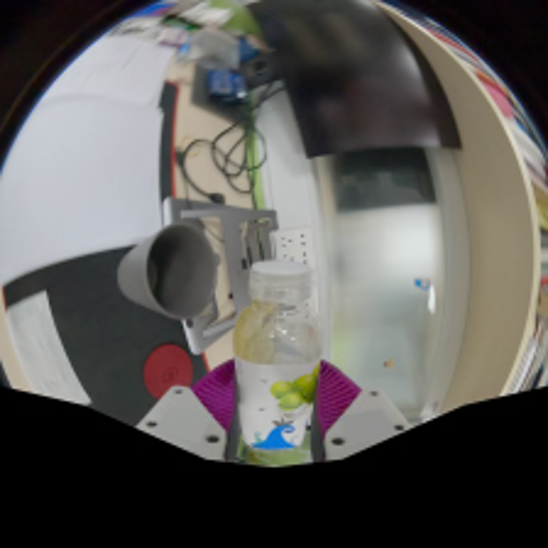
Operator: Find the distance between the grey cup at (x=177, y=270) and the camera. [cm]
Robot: 22.8
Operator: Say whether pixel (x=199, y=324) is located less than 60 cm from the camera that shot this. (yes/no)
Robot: yes
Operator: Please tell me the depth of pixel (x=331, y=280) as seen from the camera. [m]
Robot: 0.462
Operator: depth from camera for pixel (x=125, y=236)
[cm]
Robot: 20.3
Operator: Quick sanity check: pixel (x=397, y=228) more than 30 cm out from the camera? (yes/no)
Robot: yes
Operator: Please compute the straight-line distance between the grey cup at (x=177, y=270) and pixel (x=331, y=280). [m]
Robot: 0.333
